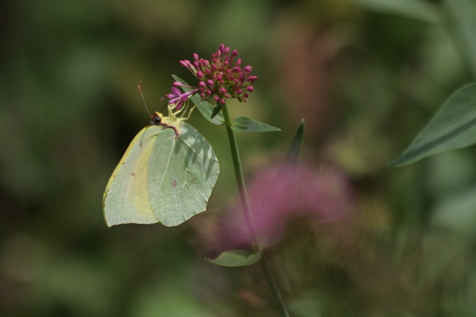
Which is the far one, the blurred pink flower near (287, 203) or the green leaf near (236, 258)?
the blurred pink flower

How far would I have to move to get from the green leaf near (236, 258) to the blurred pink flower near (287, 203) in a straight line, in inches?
1.7 in

